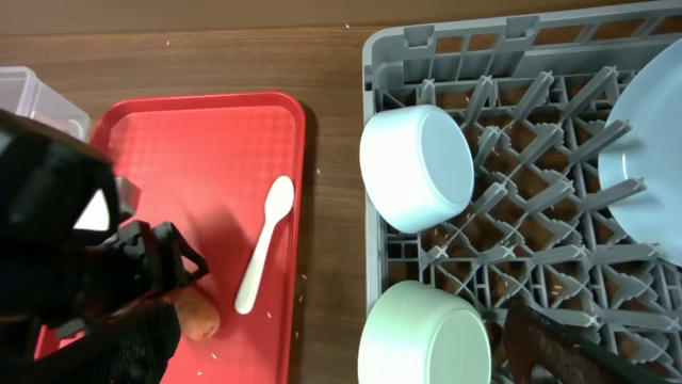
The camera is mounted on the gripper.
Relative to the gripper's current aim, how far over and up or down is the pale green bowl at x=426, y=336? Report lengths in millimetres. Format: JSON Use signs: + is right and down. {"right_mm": 60, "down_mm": 116}
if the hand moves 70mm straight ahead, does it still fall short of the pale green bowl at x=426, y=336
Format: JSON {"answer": true}
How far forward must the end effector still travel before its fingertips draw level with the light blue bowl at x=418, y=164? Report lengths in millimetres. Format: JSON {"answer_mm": 181}
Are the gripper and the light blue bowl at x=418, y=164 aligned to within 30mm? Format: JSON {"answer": false}
